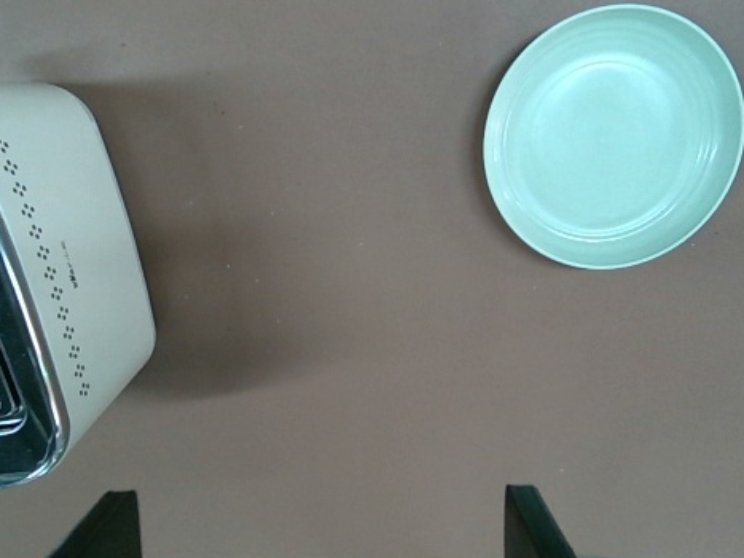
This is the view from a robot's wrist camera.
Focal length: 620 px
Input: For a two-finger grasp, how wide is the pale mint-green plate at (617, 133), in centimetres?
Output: 19.9 cm.
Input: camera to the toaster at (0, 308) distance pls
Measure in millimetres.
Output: 347 mm.
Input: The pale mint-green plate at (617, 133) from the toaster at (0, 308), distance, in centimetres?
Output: 44.7 cm.
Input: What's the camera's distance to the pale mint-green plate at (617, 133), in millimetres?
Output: 485 mm.
